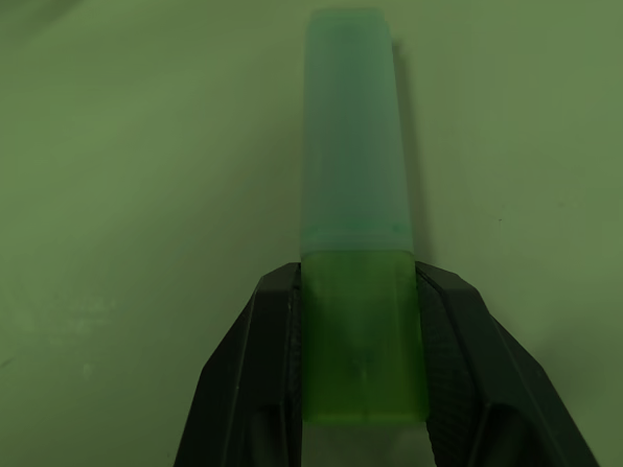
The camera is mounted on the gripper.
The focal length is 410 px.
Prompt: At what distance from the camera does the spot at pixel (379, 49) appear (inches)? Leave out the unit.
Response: 4.3

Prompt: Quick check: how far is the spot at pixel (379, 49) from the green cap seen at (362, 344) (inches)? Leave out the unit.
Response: 3.0

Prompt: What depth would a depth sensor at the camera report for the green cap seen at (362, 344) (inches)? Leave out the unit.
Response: 3.1

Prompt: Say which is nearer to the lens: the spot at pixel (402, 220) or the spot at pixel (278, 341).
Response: spot at pixel (278, 341)

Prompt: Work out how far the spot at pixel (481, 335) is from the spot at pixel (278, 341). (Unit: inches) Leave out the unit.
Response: 1.3

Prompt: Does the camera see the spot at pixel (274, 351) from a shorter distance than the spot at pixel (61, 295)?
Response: yes

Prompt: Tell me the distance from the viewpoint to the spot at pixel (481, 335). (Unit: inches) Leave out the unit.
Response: 2.5

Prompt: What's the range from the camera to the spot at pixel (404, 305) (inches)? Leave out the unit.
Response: 3.2

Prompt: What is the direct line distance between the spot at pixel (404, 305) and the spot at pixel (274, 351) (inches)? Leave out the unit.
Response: 1.2

